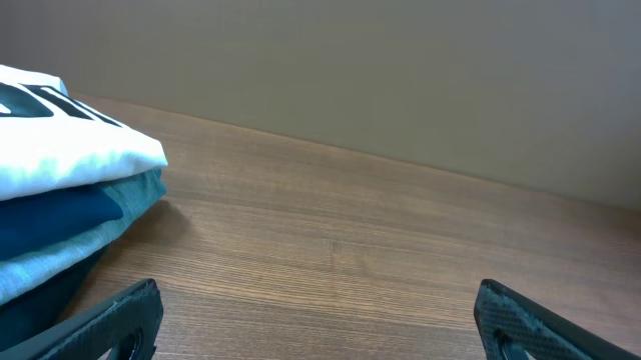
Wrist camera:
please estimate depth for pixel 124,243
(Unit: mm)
About 307 millimetres.
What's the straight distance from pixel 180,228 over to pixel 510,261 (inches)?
About 16.7 inches.
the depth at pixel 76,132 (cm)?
About 23.3 centimetres.
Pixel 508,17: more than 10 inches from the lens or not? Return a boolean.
True
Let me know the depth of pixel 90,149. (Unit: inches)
About 9.3 inches.
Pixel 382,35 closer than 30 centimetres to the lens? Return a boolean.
False
